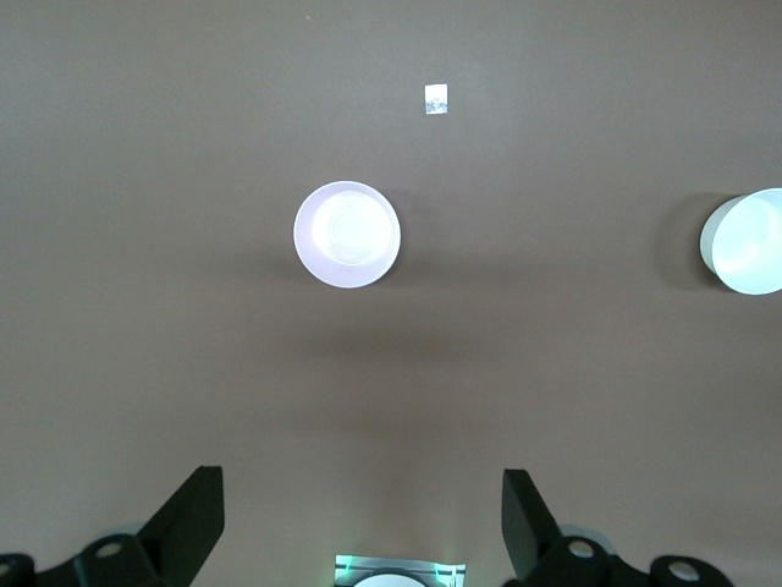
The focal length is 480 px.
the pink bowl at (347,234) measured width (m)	0.124
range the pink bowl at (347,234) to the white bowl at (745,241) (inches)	18.5
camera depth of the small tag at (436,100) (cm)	52.6
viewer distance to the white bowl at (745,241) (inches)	21.7
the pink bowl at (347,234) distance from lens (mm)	564
